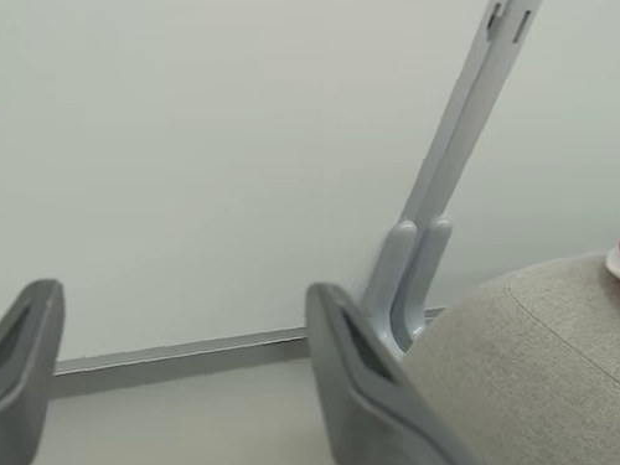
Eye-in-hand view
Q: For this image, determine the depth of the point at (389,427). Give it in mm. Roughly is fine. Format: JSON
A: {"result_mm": 77}
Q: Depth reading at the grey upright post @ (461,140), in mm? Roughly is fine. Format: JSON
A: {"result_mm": 792}
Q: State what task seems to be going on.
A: The gripper's fingers are open and empty, so no specific task is clear.
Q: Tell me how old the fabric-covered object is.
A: Can't tell from the photo.
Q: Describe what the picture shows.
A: Two grey gripper fingers are in front of a pale panel with a slanted grey metal post, and a rounded grey-beige fabric-like object is at the right.
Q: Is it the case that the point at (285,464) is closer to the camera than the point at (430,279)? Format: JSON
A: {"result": true}
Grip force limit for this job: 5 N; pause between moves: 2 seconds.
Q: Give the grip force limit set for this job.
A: 5 N
